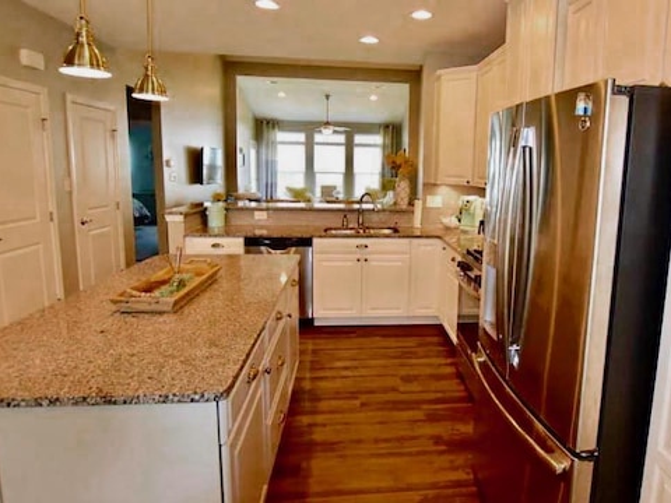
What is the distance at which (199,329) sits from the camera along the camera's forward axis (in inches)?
64.0

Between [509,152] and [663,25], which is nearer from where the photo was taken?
[663,25]

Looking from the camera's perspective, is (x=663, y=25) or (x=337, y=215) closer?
(x=663, y=25)

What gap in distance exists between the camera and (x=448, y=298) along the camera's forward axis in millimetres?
3830

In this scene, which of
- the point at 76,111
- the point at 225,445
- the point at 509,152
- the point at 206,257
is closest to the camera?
the point at 225,445

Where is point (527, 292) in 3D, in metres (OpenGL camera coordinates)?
(0.66, -0.14, -1.62)

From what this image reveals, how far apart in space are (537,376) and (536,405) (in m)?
0.10

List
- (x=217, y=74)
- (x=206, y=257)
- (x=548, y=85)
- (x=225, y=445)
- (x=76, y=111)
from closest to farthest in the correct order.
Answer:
(x=225, y=445) < (x=548, y=85) < (x=206, y=257) < (x=76, y=111) < (x=217, y=74)

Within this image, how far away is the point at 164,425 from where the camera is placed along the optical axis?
1207mm

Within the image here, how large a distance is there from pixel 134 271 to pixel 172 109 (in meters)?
3.83

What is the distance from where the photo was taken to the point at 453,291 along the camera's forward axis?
361cm

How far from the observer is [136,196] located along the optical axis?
9.23 metres

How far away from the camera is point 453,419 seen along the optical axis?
2.66 metres

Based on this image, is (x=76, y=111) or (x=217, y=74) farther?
(x=217, y=74)

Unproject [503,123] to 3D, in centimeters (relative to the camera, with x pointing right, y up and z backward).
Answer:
(67, 51, -187)

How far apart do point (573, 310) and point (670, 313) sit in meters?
0.24

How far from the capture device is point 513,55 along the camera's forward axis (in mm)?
2830

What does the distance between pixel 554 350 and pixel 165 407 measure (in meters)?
1.14

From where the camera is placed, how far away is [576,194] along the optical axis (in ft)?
4.44

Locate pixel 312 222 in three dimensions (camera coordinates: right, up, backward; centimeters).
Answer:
(-22, 28, -471)

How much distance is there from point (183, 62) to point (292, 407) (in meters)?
4.78

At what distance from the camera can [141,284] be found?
2.05m

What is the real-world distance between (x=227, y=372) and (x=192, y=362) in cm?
13
